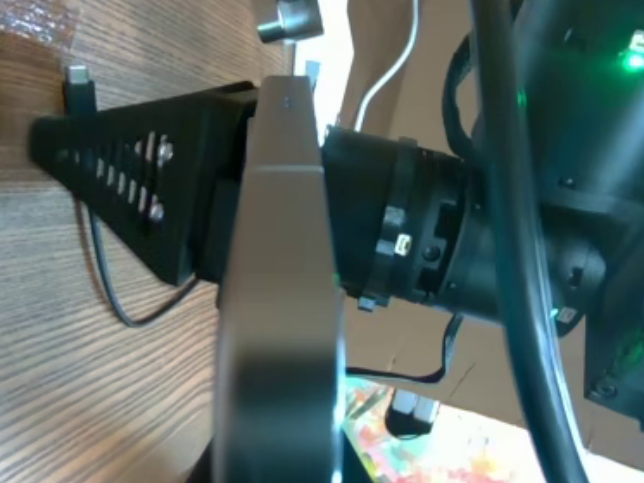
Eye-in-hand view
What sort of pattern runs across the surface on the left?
Streaky wood grain
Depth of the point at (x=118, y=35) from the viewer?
0.244 metres.
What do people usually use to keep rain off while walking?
An umbrella
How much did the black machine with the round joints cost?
I can't tell its price from the photo.
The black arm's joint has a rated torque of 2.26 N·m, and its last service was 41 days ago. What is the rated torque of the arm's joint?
2.26 N·m
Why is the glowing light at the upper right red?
It isn't red; it's green.
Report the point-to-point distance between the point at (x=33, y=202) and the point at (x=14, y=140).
That's roughly 0.029 metres.
